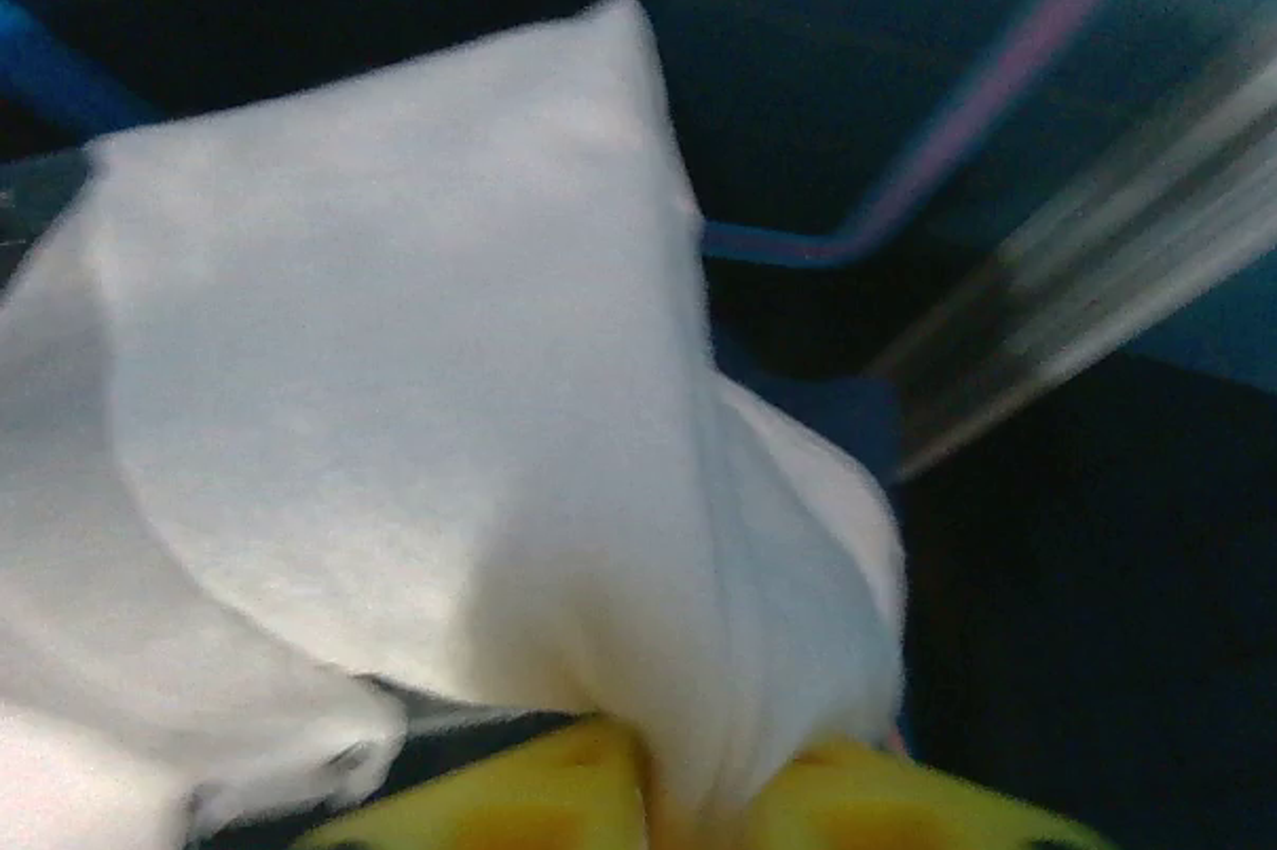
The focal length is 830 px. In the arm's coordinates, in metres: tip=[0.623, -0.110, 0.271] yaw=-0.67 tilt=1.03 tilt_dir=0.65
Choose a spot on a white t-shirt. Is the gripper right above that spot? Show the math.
White t-shirt: at (402, 333)
Where the gripper would land: (691, 753)
Gap right in the image ≈ -0.039 m
Gap up in the image ≈ 0.061 m
Image right, in the arm's axes = (cos(yaw), sin(yaw)) = (cos(-0.67), sin(-0.67)) = (0.784, -0.621)
Image up, in the arm's axes = (-sin(yaw), cos(yaw)) = (0.621, 0.784)
Move = gap right × image right + gap up × image up = -0.039 × (0.784, -0.621) + 0.061 × (0.621, 0.784) = (0.007, 0.072) m
Target = tip + move = (0.623, -0.110) + (0.007, 0.072) = (0.630, -0.038) m
Distance to move = √(0.007² + 0.072²) = 0.072 m
Lined up (within 0.02 m)? 0.072 ≥ 0.02, so no
